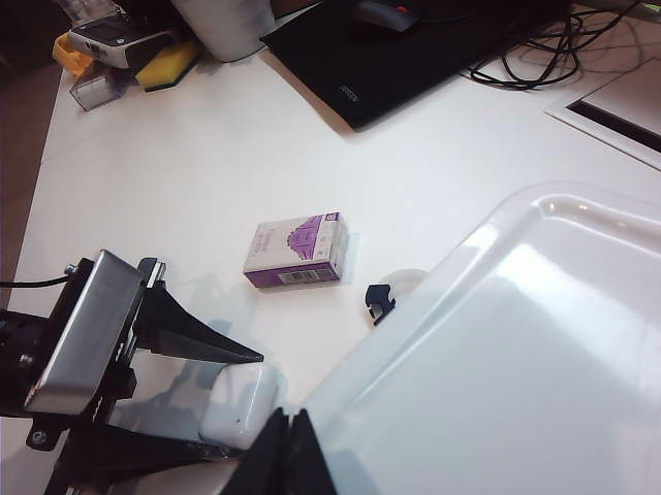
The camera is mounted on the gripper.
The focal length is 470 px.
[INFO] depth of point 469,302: 0.306 meters
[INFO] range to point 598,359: 0.254 meters
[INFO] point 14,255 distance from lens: 0.571 meters
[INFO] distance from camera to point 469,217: 0.357 meters
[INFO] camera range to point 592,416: 0.237 meters
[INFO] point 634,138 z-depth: 0.352 meters
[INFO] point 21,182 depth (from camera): 0.729 meters
